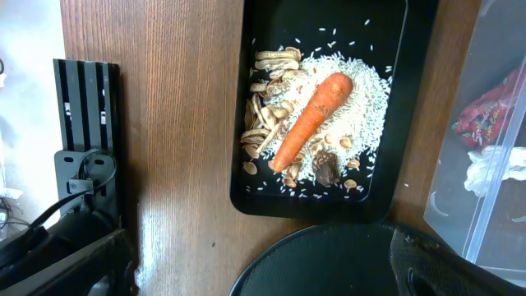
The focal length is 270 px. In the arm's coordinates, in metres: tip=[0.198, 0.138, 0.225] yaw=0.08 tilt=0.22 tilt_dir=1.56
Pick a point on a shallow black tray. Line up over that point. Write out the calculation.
Shallow black tray: at (246, 123)
Where the gripper would land: (259, 131)
Offset right in the image ≈ -0.017 m
Offset up in the image ≈ 0.009 m
Image right, in the arm's axes = (cos(yaw), sin(yaw)) = (cos(0.08), sin(0.08)) = (0.997, 0.080)
Image up, in the arm's axes = (-sin(yaw), cos(yaw)) = (-0.080, 0.997)
Move = offset right · image right + offset up · image up = -0.017 · (0.997, 0.080) + 0.009 · (-0.080, 0.997) = (-0.018, 0.008) m
Goal = tip + move = (0.198, 0.138) + (-0.018, 0.008) = (0.180, 0.146) m
Distance to move = √((-0.018)² + 0.008²) = 0.01970 m
Already lined up (within 0.02 m)? 0.01970 < 0.02, so yes
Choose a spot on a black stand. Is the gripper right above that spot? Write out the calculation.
Black stand: at (82, 141)
Where the gripper would land: (259, 131)
Offset right in the image ≈ -0.206 m
Offset up in the image ≈ -0.010 m
Image right, in the arm's axes = (cos(yaw), sin(yaw)) = (cos(0.08), sin(0.08)) = (0.997, 0.080)
Image up, in the arm's axes = (-sin(yaw), cos(yaw)) = (-0.080, 0.997)
Move = offset right · image right + offset up · image up = -0.206 · (0.997, 0.080) + (-0.010) · (-0.080, 0.997) = (-0.205, -0.026) m
Goal = tip + move = (0.198, 0.138) + (-0.205, -0.026) = (-0.007, 0.112) m
Distance to move = √((-0.205)² + (-0.026)²) = 0.207 m
Lined up (within 0.02 m)? 0.207 ≥ 0.02, so no
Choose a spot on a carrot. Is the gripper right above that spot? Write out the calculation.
Carrot: at (312, 119)
Where the gripper would land: (259, 131)
Offset right in the image ≈ 0.058 m
Offset up in the image ≈ 0.018 m
Image right, in the arm's axes = (cos(yaw), sin(yaw)) = (cos(0.08), sin(0.08)) = (0.997, 0.080)
Image up, in the arm's axes = (-sin(yaw), cos(yaw)) = (-0.080, 0.997)
Move = offset right · image right + offset up · image up = 0.058 · (0.997, 0.080) + 0.018 · (-0.080, 0.997) = (0.056, 0.023) m
Goal = tip + move = (0.198, 0.138) + (0.056, 0.023) = (0.254, 0.161) m
Distance to move = √(0.056² + 0.023²) = 0.061 m
Lined up (within 0.02 m)? 0.061 ≥ 0.02, so no
